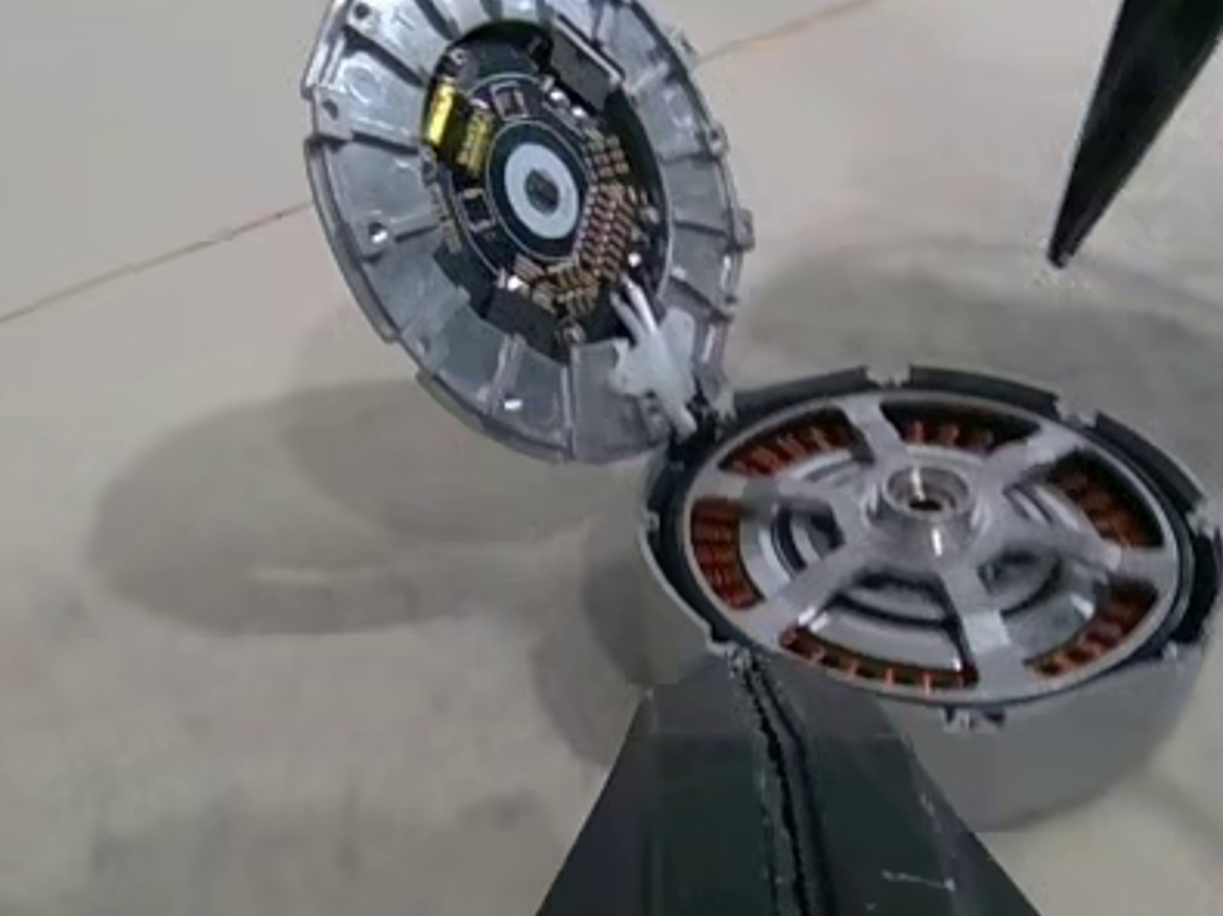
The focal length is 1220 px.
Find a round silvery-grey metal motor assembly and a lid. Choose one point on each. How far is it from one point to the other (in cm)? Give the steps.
Round silvery-grey metal motor assembly: pixel (976, 552), depth: about 19.1 cm
Lid: pixel (515, 153), depth: about 18.9 cm
Offset across the image: about 9.5 cm
Depth offset = 19.1 - 18.9 = 0.2 cm
Total distance = sqrt(offset across the image^2 + depth offset^2) = sqrt(9.5^2 + 0.2^2) = 9.5 cm
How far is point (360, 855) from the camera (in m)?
0.186
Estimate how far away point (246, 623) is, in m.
0.227
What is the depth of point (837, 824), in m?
0.072
